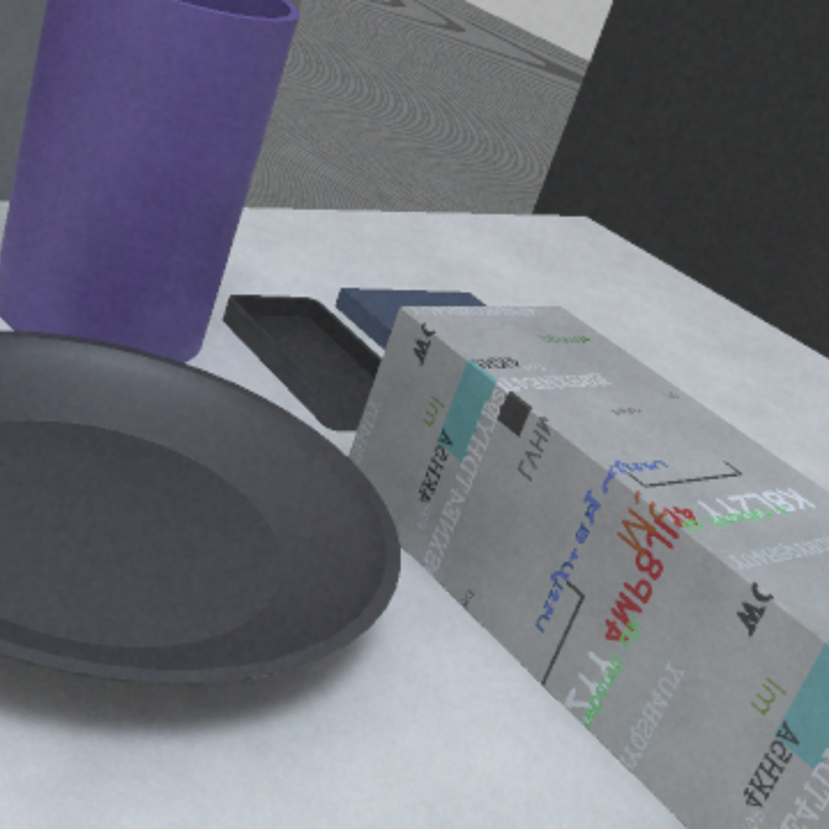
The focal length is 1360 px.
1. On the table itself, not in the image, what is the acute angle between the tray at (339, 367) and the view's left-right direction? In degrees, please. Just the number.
55
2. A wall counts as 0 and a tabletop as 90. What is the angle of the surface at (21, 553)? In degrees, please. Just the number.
90
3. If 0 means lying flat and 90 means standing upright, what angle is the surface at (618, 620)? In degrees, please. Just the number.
90
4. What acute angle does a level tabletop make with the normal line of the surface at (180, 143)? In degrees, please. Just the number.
1
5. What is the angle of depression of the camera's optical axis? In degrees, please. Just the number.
24
